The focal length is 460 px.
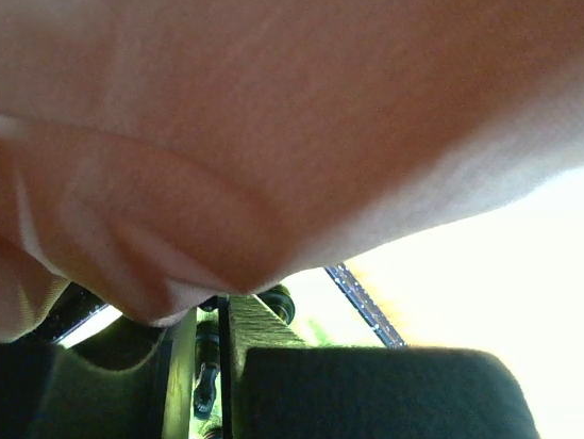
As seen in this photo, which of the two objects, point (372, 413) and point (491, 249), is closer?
point (372, 413)

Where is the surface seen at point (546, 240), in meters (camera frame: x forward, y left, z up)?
(0.188, -0.095, -0.008)

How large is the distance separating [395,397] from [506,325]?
0.187 m

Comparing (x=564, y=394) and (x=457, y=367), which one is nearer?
(x=457, y=367)

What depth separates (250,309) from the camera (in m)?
0.097

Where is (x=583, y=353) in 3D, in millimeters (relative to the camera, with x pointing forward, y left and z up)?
(211, -121, -56)

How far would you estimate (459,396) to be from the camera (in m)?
0.034

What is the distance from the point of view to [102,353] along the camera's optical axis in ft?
0.225

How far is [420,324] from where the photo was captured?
192 millimetres

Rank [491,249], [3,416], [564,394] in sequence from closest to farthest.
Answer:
1. [3,416]
2. [491,249]
3. [564,394]

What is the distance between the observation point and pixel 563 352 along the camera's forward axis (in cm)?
20.9

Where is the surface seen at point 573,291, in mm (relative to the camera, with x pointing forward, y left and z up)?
(199, -111, -28)

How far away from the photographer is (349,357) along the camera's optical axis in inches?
1.37

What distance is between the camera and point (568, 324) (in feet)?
0.671

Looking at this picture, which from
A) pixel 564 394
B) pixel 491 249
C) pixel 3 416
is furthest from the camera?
pixel 564 394

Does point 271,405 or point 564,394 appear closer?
point 271,405

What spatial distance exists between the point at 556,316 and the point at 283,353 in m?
0.201

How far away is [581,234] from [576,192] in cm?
1.8

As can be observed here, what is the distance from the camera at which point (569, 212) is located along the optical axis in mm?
185

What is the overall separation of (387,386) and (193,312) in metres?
0.068

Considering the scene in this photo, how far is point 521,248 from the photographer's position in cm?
18.7
